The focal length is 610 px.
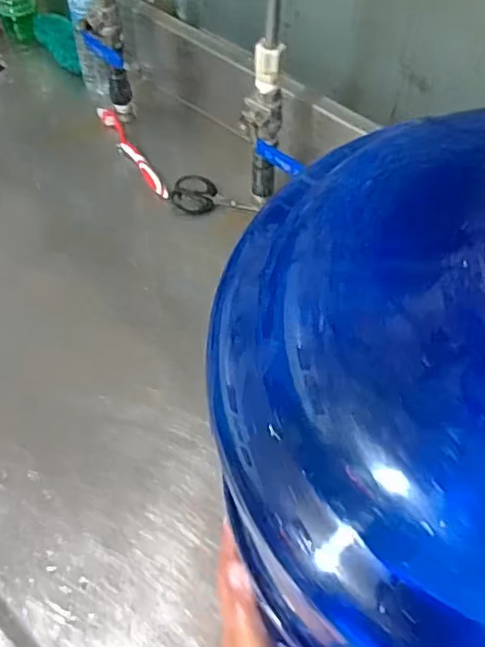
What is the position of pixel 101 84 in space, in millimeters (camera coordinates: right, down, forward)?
(-198, -335, 852)

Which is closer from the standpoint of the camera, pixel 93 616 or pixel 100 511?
pixel 93 616

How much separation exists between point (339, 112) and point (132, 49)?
13.42 inches

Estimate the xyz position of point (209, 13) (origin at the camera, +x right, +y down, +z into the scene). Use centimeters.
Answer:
(-4.6, -43.3, 85.8)

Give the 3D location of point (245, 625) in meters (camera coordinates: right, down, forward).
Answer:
(0.001, 0.187, 0.379)

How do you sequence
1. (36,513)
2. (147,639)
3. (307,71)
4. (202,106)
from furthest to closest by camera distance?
(202,106), (307,71), (36,513), (147,639)

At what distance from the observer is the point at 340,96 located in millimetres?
785

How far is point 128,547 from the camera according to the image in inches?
21.66

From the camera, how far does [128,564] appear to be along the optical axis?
54.0cm

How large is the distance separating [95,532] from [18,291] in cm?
32.2

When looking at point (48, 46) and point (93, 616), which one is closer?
point (93, 616)

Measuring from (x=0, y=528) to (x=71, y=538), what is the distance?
0.216ft

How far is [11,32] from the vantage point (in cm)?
91.9

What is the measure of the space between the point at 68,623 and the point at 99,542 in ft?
0.231

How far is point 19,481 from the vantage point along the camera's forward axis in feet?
1.888

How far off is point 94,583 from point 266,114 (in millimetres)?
477

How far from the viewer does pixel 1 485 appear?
0.570 metres

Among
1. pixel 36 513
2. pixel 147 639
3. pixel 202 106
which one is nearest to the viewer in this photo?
pixel 147 639

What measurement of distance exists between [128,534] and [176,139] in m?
0.587

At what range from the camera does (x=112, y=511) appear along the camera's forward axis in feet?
1.873

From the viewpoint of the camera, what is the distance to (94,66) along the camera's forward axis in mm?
835

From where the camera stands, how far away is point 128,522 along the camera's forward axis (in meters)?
0.566
